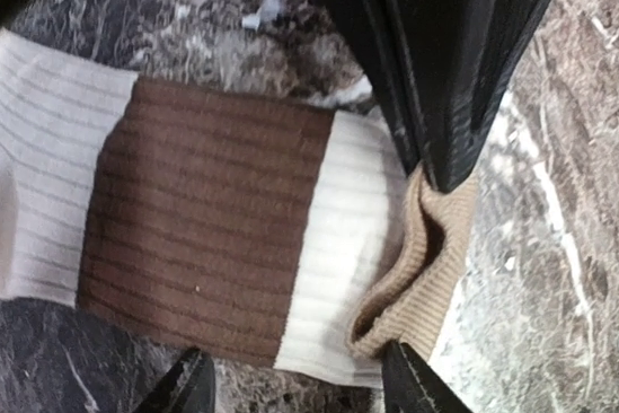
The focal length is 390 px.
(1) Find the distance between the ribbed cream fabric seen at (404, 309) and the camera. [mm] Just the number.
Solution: 94
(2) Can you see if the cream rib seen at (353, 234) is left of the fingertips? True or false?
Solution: false
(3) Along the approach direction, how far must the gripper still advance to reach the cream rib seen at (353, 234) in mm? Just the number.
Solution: 24
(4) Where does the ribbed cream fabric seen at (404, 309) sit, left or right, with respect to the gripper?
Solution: right
